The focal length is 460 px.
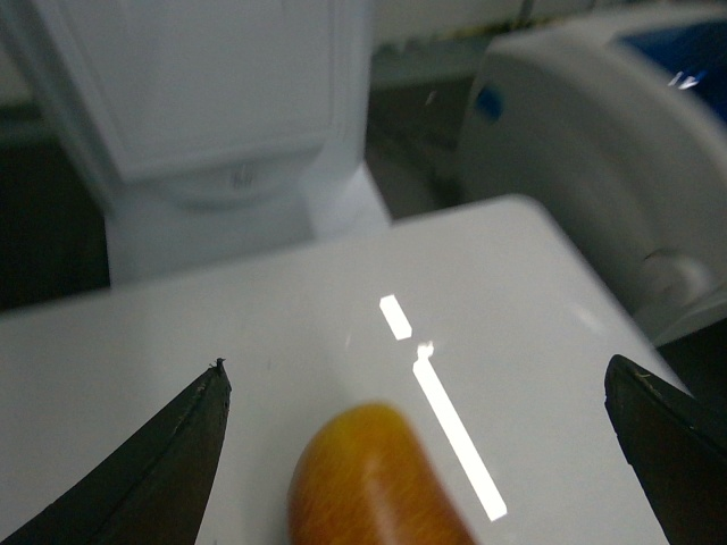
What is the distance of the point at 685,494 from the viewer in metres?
0.078

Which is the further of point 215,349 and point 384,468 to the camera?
point 215,349

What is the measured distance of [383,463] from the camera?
16.5 centimetres

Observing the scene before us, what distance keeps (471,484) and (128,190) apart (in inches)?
9.79

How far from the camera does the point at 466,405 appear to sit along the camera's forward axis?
23.7 cm

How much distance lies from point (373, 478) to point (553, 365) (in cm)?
13.9

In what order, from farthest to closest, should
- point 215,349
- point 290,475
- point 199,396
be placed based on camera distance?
point 215,349 > point 290,475 > point 199,396

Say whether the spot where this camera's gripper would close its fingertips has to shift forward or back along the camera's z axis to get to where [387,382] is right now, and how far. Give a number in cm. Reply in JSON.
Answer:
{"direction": "forward", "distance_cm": 14.1}

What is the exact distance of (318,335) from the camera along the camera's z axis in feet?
0.831

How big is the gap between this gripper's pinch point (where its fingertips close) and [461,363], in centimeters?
15.8

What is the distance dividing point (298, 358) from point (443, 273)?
0.105 m

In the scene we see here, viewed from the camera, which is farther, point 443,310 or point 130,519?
point 443,310

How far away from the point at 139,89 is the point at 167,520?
0.709 feet

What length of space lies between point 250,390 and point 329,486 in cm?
8.3

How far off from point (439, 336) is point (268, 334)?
3.75 inches

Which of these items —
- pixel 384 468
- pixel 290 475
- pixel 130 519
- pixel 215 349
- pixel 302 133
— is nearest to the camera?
pixel 130 519

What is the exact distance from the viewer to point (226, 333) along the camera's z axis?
24.9cm

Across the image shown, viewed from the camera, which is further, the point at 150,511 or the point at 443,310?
the point at 443,310

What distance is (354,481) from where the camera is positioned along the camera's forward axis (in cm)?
16.2

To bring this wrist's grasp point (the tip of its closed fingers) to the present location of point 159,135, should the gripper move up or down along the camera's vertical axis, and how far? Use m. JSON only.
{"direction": "up", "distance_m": 0.102}

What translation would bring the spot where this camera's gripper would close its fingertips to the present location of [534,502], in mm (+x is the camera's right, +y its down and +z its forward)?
(64, 78, 108)

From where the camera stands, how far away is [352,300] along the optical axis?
269mm

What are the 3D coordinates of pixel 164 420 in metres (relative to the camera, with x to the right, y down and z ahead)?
(-0.037, 0.024, 0.080)

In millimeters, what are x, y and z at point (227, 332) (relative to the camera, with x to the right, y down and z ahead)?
(-80, 27, 249)

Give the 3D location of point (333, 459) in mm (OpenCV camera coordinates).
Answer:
(-15, 65, 169)

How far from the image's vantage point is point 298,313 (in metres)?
0.260

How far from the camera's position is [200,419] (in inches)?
3.32
